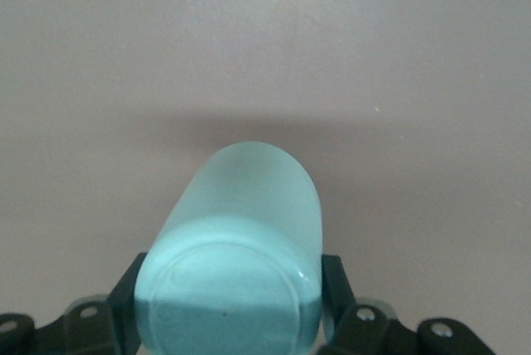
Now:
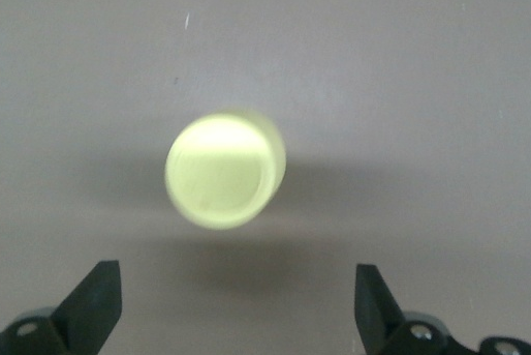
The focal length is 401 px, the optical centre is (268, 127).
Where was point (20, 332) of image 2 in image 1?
on the gripper
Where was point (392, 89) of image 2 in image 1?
out of view
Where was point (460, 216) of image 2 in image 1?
out of view
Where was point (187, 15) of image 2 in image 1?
out of view
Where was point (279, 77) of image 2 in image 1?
out of view
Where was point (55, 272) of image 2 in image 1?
[123, 35]
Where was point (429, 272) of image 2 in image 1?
[446, 39]
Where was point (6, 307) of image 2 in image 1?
[84, 65]
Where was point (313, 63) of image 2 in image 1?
out of view
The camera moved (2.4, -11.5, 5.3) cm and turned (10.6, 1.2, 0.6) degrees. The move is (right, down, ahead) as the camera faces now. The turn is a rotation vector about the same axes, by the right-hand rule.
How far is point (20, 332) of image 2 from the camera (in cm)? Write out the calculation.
Same point in image 1: it moves with the camera, so can't triangulate
Depth ≈ 10.3 cm
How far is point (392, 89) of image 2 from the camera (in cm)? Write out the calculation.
Same point in image 1: out of view, so can't triangulate
Depth ≈ 28.4 cm
